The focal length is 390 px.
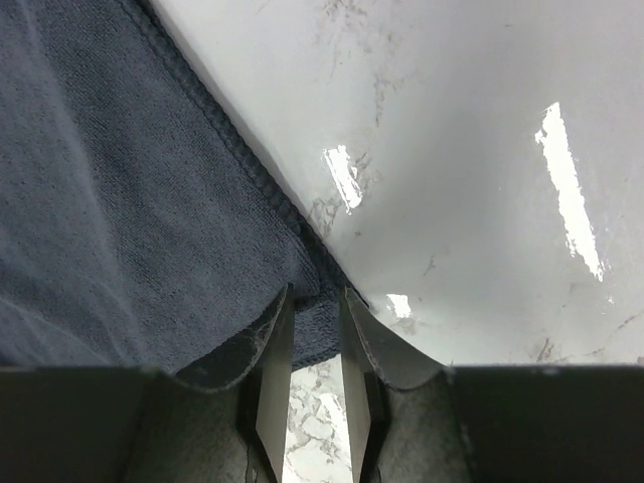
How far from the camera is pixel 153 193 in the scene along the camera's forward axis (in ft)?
0.56

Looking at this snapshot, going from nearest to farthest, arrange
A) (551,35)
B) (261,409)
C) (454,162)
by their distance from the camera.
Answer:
(261,409) → (551,35) → (454,162)

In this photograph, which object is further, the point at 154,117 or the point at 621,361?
the point at 154,117

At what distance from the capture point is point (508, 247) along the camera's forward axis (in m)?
0.13

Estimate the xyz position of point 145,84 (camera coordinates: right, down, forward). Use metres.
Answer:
(-0.068, -0.061, 0.151)

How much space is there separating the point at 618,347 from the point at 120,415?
149 millimetres

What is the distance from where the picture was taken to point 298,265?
15.6 cm

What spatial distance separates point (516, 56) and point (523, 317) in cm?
8.3

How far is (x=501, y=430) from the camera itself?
0.03 metres

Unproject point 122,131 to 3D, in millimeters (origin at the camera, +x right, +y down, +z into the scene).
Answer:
(-82, -46, 162)

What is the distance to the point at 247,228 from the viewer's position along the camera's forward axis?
160 millimetres

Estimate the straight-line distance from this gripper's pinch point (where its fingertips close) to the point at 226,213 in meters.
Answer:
0.05

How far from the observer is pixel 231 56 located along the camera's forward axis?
136 mm

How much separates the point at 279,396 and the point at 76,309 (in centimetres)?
17.0

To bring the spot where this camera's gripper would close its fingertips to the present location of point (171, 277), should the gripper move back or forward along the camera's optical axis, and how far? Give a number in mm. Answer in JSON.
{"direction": "forward", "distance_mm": 35}

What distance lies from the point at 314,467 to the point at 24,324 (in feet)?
0.68

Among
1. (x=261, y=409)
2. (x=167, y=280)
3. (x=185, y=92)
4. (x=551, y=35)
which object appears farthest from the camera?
(x=167, y=280)

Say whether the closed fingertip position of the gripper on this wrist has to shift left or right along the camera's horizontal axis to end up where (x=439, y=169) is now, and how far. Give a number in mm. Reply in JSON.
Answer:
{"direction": "right", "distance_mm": 40}

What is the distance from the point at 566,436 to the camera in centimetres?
3.1

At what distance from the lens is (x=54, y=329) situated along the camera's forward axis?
0.787 feet

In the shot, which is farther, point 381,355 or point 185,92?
point 185,92

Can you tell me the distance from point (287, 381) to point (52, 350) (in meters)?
0.20

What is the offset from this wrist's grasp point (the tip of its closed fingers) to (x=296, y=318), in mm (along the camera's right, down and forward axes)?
(-8, 12, 19)

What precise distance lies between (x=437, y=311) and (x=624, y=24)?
9.9cm

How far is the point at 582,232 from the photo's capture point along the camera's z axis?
11.8 centimetres

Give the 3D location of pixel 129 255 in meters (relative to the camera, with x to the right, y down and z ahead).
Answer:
(-0.091, 0.006, 0.186)

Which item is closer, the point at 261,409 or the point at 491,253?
the point at 261,409
